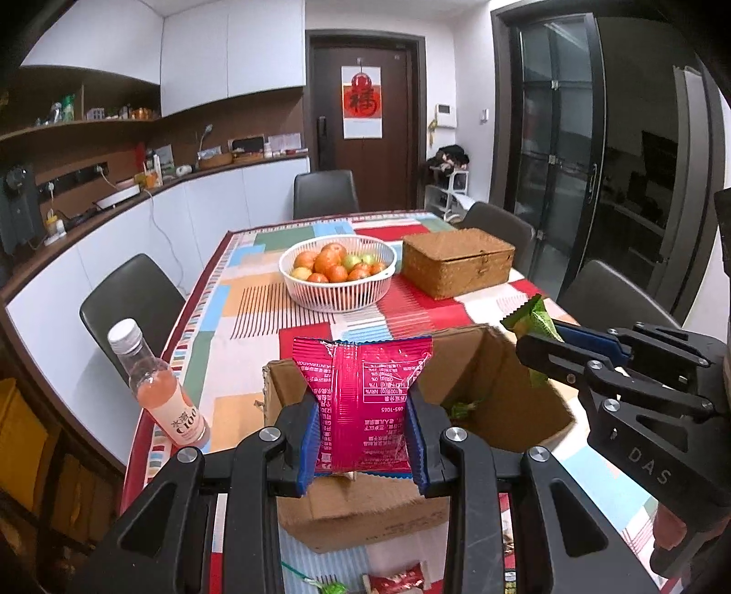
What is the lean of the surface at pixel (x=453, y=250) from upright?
88 degrees

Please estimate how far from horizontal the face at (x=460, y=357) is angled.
88 degrees

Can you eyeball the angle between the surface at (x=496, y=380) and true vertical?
2 degrees

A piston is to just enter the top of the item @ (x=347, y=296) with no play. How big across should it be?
24.9 centimeters

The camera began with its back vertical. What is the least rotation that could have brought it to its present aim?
32 degrees

